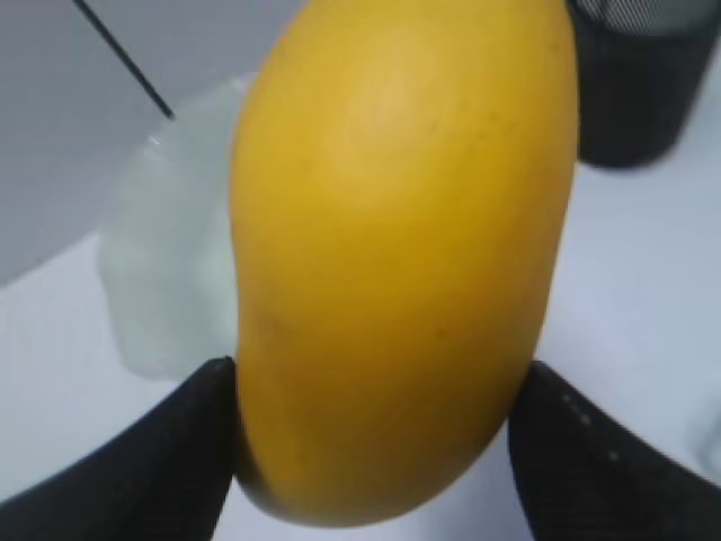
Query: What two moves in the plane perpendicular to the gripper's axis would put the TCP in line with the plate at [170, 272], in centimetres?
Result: left 11.7 cm / down 5.4 cm
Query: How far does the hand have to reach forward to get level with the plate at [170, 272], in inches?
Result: 8.0 in
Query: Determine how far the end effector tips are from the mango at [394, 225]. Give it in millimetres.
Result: 60 mm
